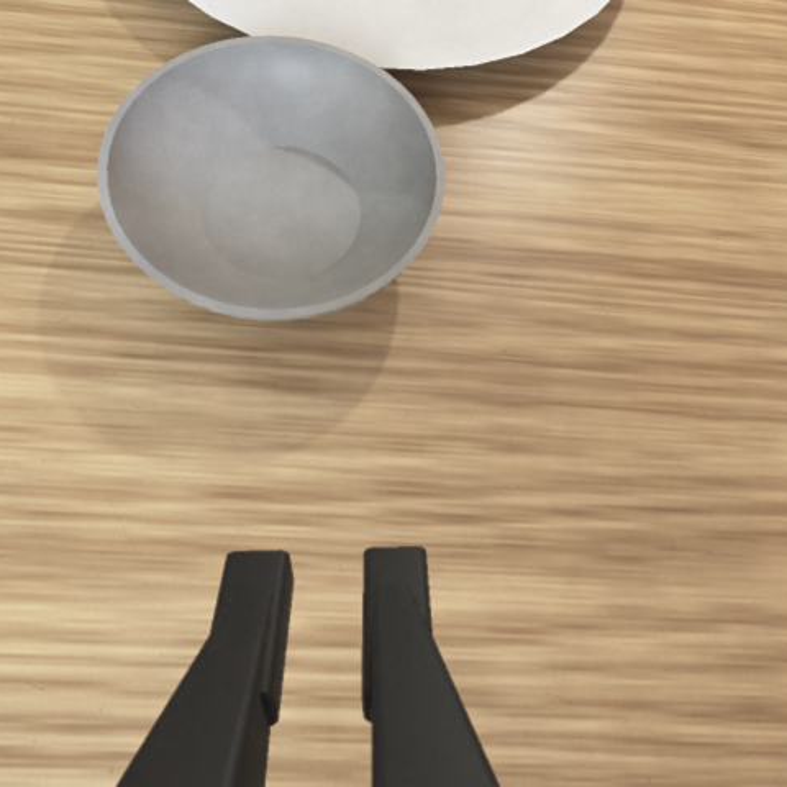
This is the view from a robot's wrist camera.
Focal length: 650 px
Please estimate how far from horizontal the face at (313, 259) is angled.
0°
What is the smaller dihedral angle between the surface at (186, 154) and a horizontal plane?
36°
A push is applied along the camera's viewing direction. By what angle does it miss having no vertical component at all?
69°
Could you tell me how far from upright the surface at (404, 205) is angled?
48°
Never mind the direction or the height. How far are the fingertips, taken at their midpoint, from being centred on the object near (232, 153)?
5.9 in
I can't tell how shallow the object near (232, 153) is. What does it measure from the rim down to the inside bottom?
1.1 in
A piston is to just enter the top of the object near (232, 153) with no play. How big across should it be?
4.6 in
